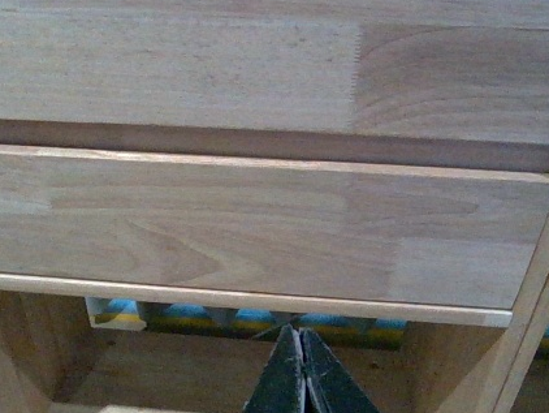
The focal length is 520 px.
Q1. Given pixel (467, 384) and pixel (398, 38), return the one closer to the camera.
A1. pixel (398, 38)

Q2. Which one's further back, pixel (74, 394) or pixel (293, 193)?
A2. pixel (74, 394)

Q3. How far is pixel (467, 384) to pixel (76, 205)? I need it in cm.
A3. 45.7

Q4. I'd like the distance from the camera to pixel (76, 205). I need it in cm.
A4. 44.1

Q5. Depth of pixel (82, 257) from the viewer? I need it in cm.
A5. 46.9

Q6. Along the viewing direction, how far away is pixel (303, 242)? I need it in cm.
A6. 44.5

